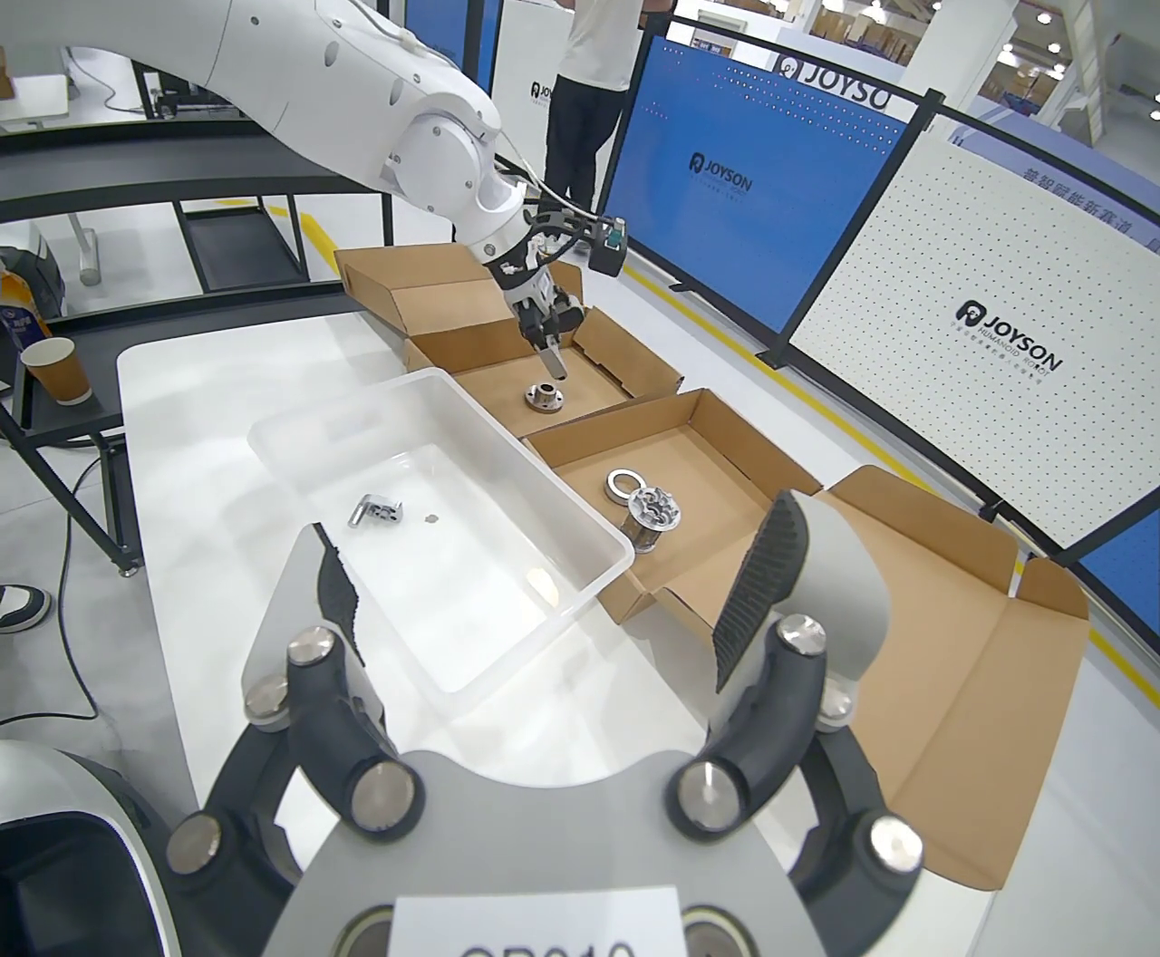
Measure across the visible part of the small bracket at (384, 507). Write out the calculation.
True size ≈ 4.5 cm
Opposite edges: (354, 511), (402, 506)
Size in pixels = sqrt((402 - 354)^2 + (511 - 506)^2) = 48 px
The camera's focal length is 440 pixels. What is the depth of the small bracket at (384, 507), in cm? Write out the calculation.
Distance = focal length * true size / size in pixels = 440 * 4.5 / 48 = 41.2 cm
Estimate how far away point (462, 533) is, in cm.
44.0
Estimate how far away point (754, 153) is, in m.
1.83
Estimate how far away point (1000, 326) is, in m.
1.43
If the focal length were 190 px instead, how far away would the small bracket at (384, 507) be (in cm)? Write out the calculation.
Distance = focal length * true size / size in pixels = 190 * 4.5 / 48 = 17.8 cm
